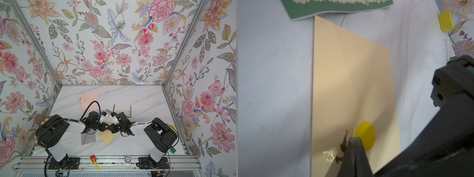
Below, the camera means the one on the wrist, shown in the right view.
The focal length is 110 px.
For the green-bordered floral card @ 336,2, what's the left/right correction for the gripper (centimeters)?
Answer: 2.0 to the left
Suppose you drive the end effector forward by 5 cm. Would you still come up short of the green-bordered floral card @ 336,2?
Answer: Yep.
In the direction the fingers point, how far is the round yellow seal @ 365,135 ahead of the jaws (centimeters)? Number only.
Answer: 1.0
Where does the round yellow seal @ 365,135 sit laterally compared with the fingertips (centimeters)?
Answer: 0.9 to the right
